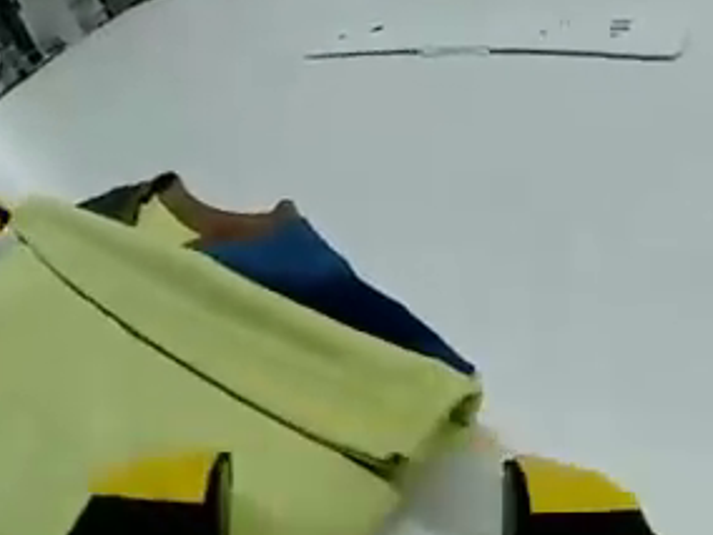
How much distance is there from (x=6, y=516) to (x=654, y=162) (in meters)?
0.30

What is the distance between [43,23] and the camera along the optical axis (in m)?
4.46

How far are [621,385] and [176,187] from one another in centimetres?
26.3

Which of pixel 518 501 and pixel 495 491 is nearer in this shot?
pixel 518 501

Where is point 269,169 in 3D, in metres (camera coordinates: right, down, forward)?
(-0.050, -0.056, 0.300)

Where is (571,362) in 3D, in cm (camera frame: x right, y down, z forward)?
(6.3, 2.9, 14.7)

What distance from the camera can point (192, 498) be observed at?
0.09 meters

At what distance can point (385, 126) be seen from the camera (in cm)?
28.7

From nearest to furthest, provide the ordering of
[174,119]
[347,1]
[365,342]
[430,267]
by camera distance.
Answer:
[365,342] < [430,267] < [174,119] < [347,1]

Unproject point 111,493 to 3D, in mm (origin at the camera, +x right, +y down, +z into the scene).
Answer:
(-48, 46, 90)

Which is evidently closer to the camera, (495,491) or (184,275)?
(495,491)

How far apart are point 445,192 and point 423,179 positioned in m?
0.02

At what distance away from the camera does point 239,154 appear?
0.33 m

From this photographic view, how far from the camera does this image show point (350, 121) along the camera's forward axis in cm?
30.8

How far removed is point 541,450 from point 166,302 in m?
0.16

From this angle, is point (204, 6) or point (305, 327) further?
point (204, 6)

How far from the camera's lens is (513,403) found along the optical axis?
146mm

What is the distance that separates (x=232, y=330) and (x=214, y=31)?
0.59 metres

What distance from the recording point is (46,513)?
0.15 meters

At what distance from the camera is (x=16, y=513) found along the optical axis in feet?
0.52

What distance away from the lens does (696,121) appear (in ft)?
0.64

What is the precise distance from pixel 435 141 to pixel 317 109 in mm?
109

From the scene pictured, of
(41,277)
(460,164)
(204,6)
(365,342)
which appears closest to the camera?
(365,342)
